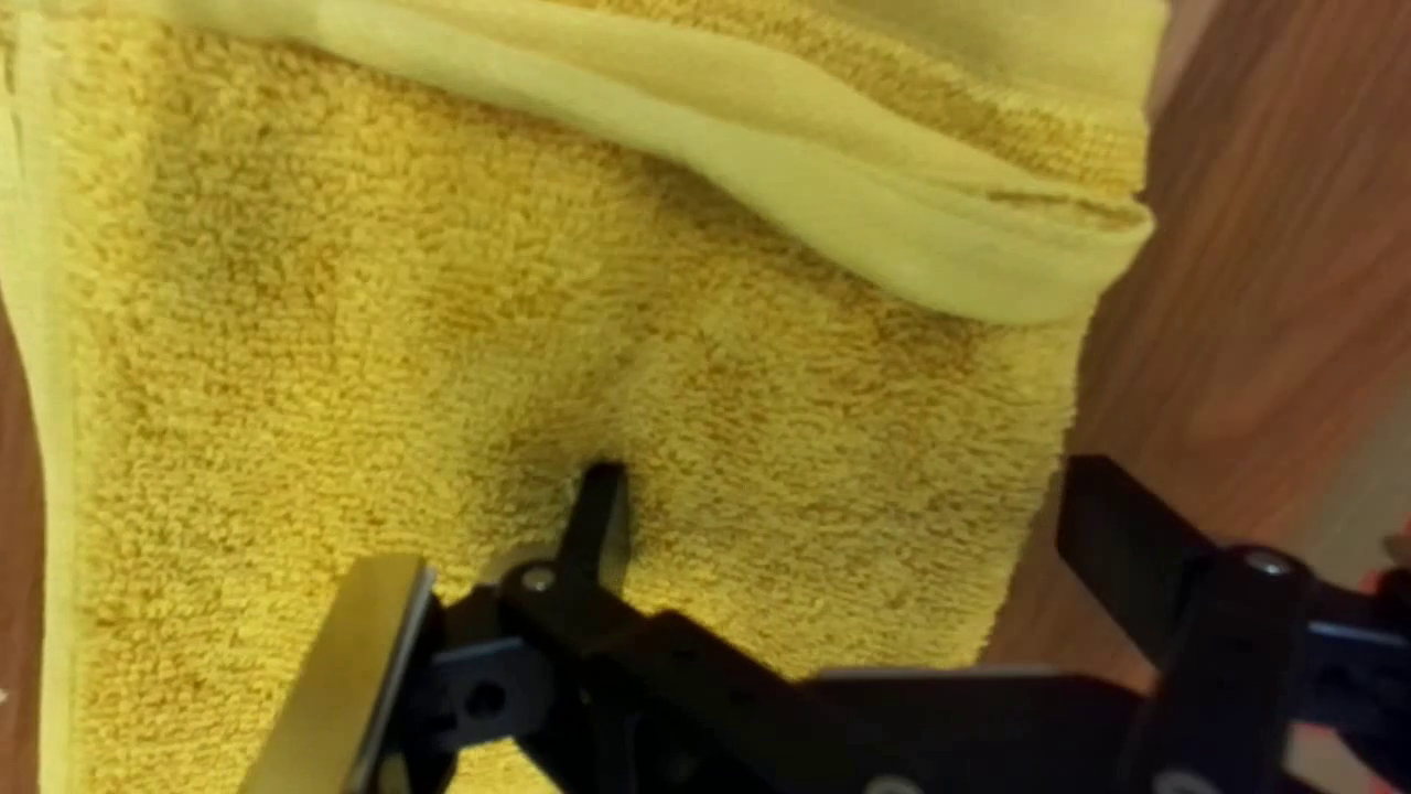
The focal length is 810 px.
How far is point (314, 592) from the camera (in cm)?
15.9
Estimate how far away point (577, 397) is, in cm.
15.0
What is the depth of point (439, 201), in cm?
13.3
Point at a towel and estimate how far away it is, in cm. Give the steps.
Position in the image: (332, 332)
Opposite edges: (32, 397), (1075, 397)
Span in pixels = 1075 - 32 = 1043 px
Actual span ≈ 18.5 cm
Distance = focal length × actual span / span in pixels = 810 × 18.5 / 1043 = 14.4 cm
